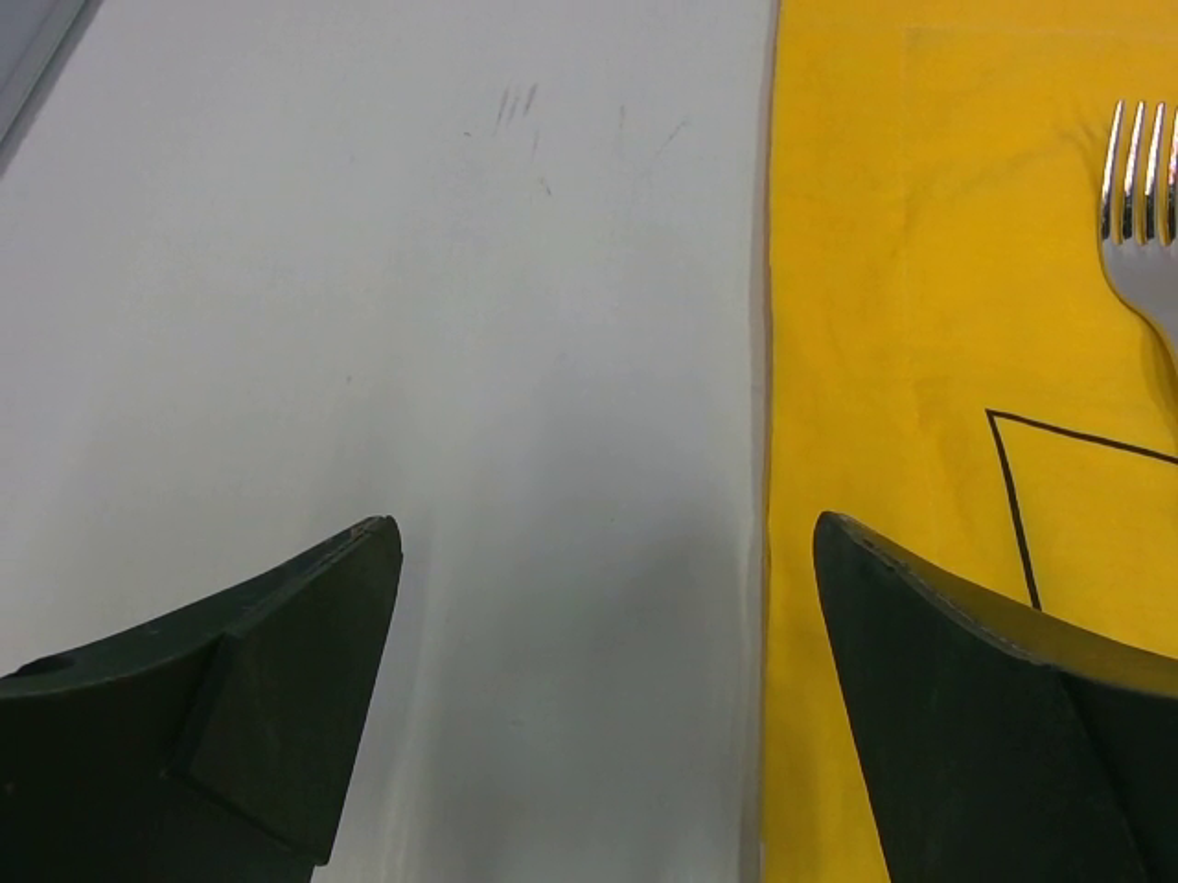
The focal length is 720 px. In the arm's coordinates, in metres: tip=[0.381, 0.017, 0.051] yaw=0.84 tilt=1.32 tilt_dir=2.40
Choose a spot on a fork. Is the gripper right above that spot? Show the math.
Fork: pixel (1145, 267)
Going straight down, the gripper lands at: (603, 580)
Offset right in the image ~ 0.161 m
Offset up in the image ~ 0.090 m
Image right, in the arm's axes = (cos(yaw), sin(yaw)) = (cos(0.84), sin(0.84)) = (0.667, 0.745)
Image up, in the arm's axes = (-sin(yaw), cos(yaw)) = (-0.745, 0.667)
Move = offset right * image right + offset up * image up = 0.161 * (0.667, 0.745) + 0.090 * (-0.745, 0.667) = (0.040, 0.180) m
New position = tip + move = (0.381, 0.017) + (0.040, 0.180) = (0.421, 0.197) m
Length of the move = sqrt(0.040**2 + 0.180**2) = 0.184 m
Lined up (within 0.02 m)? 0.184 >= 0.02, so no
